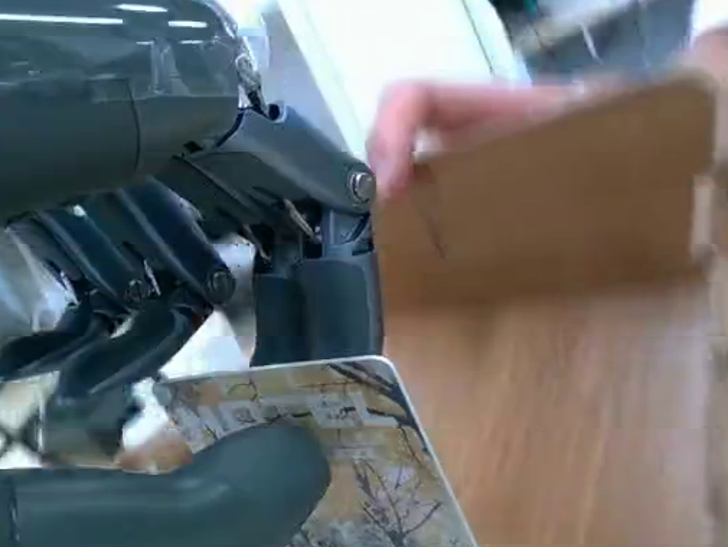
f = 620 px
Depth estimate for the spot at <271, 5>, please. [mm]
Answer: The distance between the lens and the spot at <271, 5> is 377mm.
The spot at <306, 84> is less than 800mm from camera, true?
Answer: Yes.
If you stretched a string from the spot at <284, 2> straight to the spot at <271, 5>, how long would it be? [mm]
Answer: The spot at <271, 5> lies at a distance from the spot at <284, 2> of about 8mm.
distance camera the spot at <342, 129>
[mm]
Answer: From the viewpoint of this photo, the spot at <342, 129> is 390mm away.
